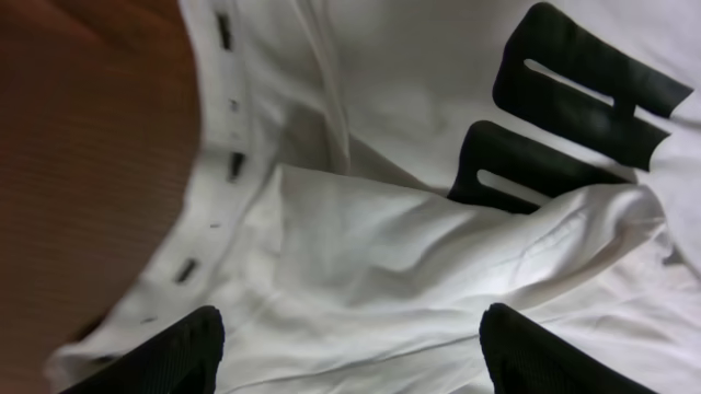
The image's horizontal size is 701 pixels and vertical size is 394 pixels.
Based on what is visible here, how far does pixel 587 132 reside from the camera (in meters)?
0.159

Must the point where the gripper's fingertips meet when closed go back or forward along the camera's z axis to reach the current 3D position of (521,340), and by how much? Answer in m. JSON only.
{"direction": "back", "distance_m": 0.020}

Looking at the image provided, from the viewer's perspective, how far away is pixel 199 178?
143 millimetres

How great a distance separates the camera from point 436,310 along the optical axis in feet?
0.540

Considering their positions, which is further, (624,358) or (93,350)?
(624,358)

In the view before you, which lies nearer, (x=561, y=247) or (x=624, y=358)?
(x=561, y=247)

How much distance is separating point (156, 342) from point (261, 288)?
0.086 meters

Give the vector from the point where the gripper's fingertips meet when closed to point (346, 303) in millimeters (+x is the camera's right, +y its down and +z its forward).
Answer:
(-2, 13, 60)

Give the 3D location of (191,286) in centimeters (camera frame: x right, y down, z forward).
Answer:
(-7.3, 4.0, 15.8)

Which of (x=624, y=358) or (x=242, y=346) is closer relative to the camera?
(x=242, y=346)

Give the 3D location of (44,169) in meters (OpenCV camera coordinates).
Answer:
(-0.131, -0.012, 0.149)

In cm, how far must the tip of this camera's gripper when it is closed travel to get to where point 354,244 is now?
6.1

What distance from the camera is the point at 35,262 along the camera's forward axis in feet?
0.512

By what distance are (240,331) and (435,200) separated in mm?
104

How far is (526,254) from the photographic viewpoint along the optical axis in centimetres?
15.5

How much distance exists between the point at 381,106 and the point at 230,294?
10.5cm

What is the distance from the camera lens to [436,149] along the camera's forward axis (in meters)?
0.154

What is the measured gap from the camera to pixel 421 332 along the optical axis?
0.563 feet

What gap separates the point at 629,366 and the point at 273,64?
236 millimetres

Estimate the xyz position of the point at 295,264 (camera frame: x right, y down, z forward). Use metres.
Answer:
(-0.025, 0.029, 0.154)

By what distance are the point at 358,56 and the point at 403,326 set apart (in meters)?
0.123

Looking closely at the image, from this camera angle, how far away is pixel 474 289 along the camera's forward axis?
159 millimetres

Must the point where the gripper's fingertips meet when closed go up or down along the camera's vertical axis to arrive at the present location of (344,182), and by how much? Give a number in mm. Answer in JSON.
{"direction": "up", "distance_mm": 40}

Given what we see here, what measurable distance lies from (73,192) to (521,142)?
0.197 meters

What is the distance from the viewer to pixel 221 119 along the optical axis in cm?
14.8
